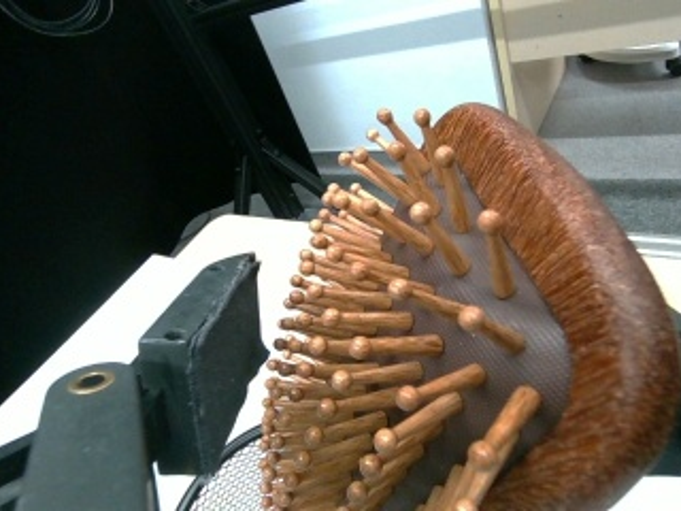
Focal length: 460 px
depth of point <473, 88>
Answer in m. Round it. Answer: Approximately 1.3 metres
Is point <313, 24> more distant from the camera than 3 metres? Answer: Nope
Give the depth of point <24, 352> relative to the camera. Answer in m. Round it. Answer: Approximately 1.2 metres
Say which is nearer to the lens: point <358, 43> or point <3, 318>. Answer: Point <3, 318>
